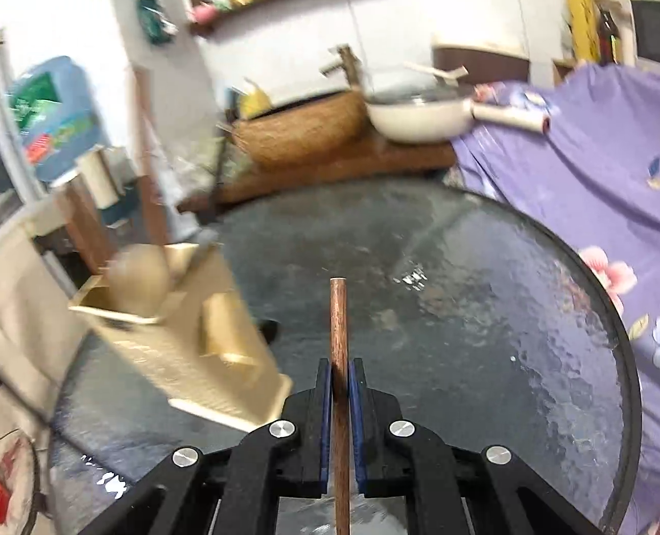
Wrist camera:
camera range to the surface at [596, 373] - 18.9 centimetres.
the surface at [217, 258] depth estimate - 18.9 centimetres.
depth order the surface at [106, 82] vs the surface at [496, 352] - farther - The surface at [106, 82].
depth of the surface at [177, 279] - 15.8 centimetres.
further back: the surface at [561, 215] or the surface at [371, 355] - The surface at [561, 215].
